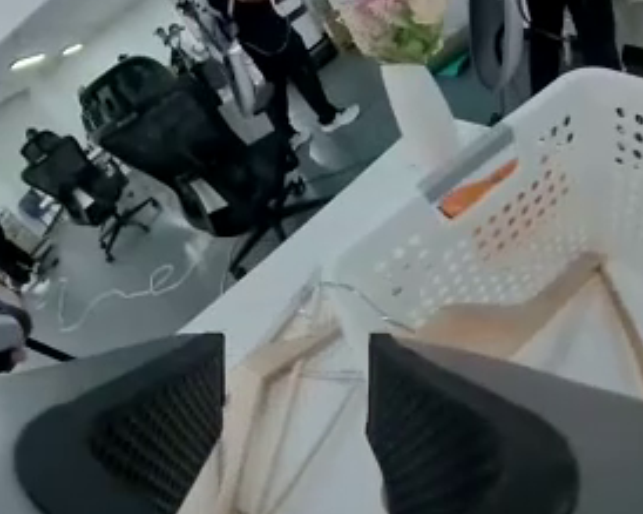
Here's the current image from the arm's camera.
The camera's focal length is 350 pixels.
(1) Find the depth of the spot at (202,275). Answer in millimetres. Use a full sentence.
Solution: The spot at (202,275) appears at a camera distance of 2038 millimetres.
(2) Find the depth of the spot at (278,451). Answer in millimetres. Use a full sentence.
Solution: The spot at (278,451) appears at a camera distance of 402 millimetres.
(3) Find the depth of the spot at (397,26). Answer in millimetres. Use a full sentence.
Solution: The spot at (397,26) appears at a camera distance of 325 millimetres.
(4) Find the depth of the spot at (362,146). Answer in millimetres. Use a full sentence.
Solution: The spot at (362,146) appears at a camera distance of 2066 millimetres.
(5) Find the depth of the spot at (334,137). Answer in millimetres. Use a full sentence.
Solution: The spot at (334,137) appears at a camera distance of 2282 millimetres.
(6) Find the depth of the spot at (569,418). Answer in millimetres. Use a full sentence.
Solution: The spot at (569,418) appears at a camera distance of 64 millimetres.
